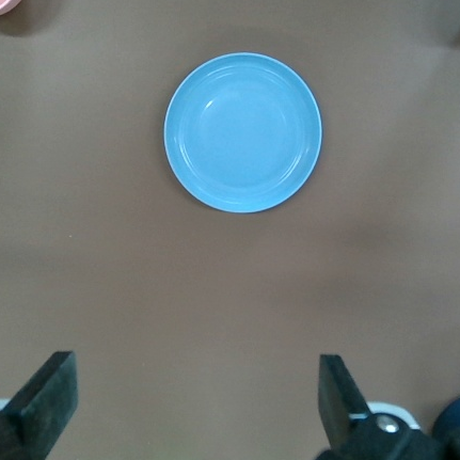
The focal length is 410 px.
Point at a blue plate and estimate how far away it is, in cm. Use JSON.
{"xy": [242, 132], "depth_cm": 54.0}
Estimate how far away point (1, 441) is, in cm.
9.8
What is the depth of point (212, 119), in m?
0.536
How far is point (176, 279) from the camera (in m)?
0.588
